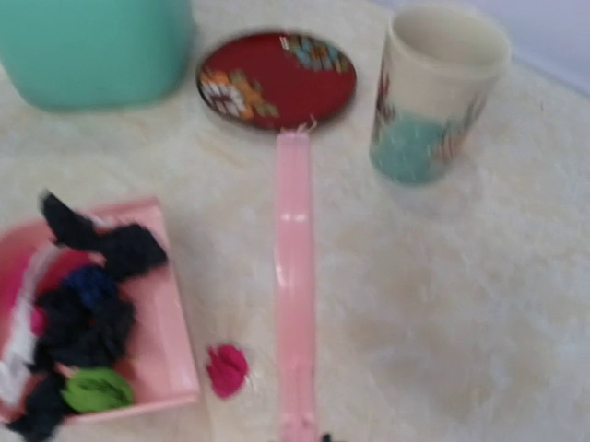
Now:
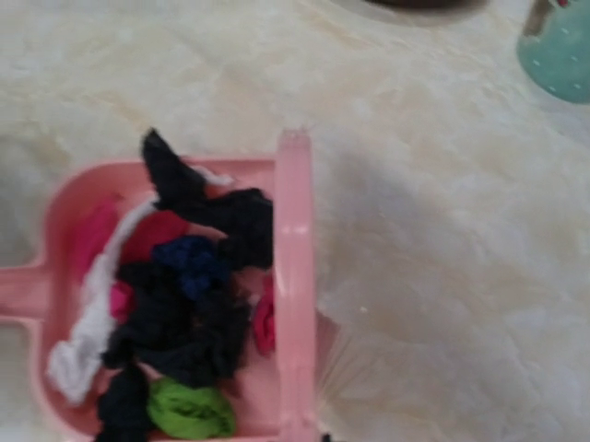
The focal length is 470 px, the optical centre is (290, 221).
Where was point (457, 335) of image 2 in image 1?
[328, 372]
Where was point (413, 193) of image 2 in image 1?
hidden
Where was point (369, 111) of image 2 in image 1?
[254, 217]
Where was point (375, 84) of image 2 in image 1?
[259, 195]
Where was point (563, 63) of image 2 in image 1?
[397, 161]
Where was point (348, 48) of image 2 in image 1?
[237, 169]
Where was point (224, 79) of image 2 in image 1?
hidden
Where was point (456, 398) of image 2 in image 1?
[331, 417]
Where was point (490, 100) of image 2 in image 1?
[347, 196]
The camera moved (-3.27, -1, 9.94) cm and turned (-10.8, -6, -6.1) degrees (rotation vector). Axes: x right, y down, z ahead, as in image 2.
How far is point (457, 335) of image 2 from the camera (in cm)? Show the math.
Match in image 1: (328, 372)
Lens distortion: too large to triangulate
Depth by eye ≈ 22.6 cm
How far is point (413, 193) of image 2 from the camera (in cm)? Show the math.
Match in image 1: hidden, so can't triangulate
Depth by eye ≈ 25.8 cm
